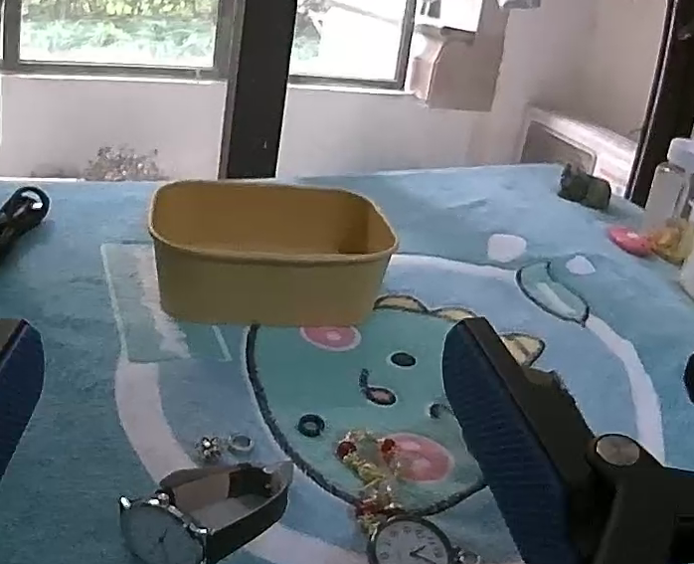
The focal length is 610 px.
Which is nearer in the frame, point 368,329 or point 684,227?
point 368,329

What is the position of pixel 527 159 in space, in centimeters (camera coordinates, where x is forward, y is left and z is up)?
(243.7, -75.7, 47.5)

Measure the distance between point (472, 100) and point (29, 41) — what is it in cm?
167.5

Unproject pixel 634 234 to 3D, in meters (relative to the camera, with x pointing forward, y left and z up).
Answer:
(0.588, -0.300, 0.036)

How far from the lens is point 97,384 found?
310 millimetres

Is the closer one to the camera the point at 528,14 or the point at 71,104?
the point at 71,104

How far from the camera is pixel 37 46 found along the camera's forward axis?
171.4cm

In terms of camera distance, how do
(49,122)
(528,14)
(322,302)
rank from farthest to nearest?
(528,14), (49,122), (322,302)

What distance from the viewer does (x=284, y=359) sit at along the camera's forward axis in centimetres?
36.5

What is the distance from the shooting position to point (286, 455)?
0.978 ft

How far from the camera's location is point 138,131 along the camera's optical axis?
1.899 meters

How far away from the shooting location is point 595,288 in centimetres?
49.6

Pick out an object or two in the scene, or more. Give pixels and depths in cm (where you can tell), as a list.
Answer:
- wristwatch [207,512]
- pocket watch [411,552]: 24.8 cm
- empty tan container [271,264]: 36.3 cm
- coiled black cable [3,229]

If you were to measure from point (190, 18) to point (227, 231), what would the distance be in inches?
66.92

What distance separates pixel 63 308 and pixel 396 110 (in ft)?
6.676

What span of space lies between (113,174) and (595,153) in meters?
1.685

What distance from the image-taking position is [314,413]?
32.8 centimetres

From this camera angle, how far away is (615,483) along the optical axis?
79mm
